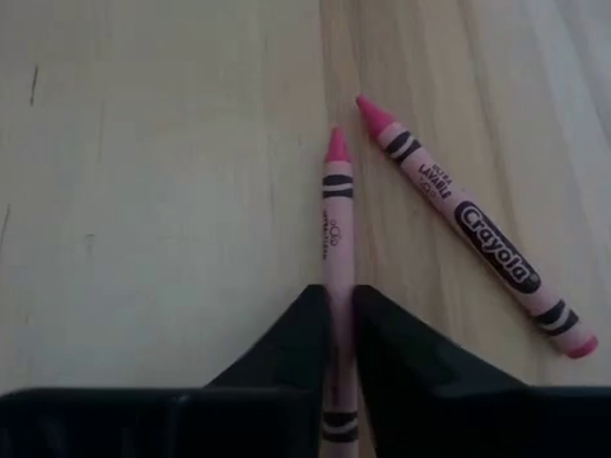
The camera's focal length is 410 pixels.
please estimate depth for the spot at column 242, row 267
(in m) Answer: ~0.108 metres
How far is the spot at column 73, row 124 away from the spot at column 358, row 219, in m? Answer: ~0.086 metres
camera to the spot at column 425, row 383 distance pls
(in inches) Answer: ~2.4 inches
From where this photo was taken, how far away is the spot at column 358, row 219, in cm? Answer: ~11.3 centimetres
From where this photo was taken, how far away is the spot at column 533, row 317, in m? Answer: ~0.105 metres
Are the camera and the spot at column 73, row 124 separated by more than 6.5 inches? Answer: Nope
